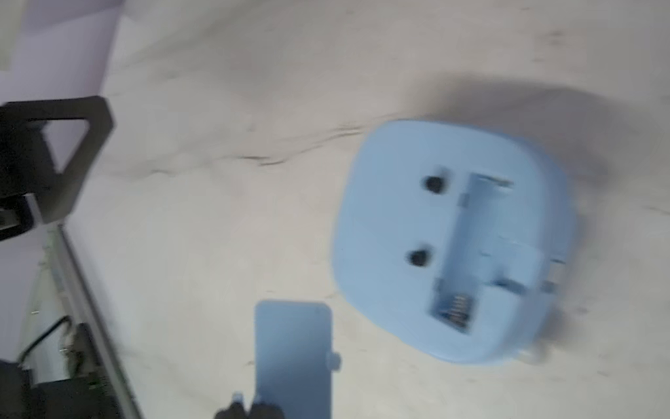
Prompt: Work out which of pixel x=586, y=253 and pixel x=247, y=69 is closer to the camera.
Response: pixel x=586, y=253

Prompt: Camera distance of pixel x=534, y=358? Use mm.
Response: 209mm

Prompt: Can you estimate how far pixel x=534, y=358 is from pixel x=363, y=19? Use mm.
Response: 193mm

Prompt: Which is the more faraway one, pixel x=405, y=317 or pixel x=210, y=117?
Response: pixel x=210, y=117

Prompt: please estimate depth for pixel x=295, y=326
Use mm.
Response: 97mm

